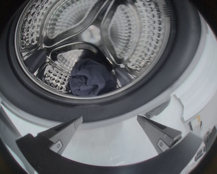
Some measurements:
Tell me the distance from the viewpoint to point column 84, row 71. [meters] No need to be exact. 0.20 m
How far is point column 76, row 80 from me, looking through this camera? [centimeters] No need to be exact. 19 cm
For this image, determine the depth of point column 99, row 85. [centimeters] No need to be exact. 19 cm
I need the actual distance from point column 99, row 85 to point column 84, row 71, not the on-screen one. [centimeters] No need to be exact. 8 cm
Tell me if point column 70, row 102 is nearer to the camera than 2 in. nope
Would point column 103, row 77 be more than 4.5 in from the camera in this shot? yep
